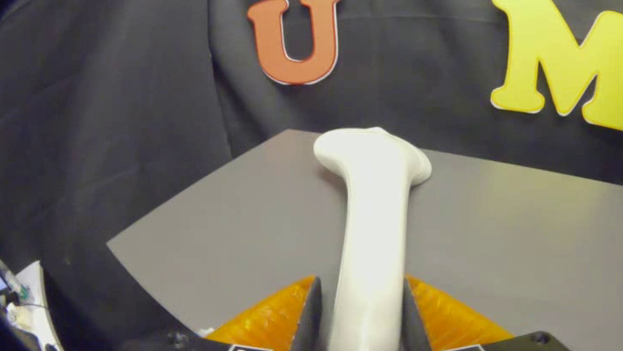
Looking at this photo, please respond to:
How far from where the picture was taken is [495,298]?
0.395ft

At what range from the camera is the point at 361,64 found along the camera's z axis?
0.561 m

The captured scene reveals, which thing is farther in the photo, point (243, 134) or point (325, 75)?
point (243, 134)

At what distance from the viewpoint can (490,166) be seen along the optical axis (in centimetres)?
27.1

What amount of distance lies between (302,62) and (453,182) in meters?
0.519

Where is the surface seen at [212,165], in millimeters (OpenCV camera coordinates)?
(-321, -35, 840)

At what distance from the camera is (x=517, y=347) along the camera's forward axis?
0.164 feet

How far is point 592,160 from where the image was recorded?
0.350 m

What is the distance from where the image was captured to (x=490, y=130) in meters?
0.487

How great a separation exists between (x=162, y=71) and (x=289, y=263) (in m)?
0.713

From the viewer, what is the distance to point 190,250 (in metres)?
0.199

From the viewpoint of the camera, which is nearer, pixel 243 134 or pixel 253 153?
pixel 253 153

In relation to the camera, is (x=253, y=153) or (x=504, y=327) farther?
(x=253, y=153)

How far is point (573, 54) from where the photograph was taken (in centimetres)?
27.9

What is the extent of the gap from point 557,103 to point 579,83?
73mm

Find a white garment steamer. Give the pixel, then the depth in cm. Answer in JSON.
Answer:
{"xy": [369, 236], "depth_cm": 14.6}

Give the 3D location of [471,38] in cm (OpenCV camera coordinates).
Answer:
(29.9, -31.6, 40.8)

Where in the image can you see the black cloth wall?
(110, 100)

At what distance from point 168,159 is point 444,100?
736 mm
